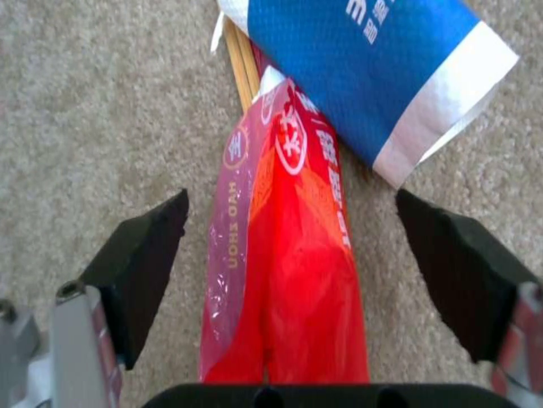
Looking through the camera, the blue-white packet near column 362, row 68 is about 11 centimetres away.
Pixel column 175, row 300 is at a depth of 14 centimetres.
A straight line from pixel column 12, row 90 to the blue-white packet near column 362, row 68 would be 21 centimetres long.
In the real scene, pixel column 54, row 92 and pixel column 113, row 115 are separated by 4 centimetres, point to point.
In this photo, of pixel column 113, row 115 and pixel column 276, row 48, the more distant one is pixel column 113, row 115.
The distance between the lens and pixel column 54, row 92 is 17 centimetres.
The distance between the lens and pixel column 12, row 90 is 17 centimetres.
